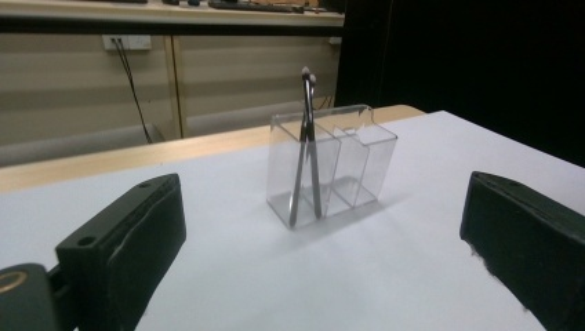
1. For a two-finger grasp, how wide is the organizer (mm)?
about 135 millimeters
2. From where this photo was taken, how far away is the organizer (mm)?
about 283 millimeters
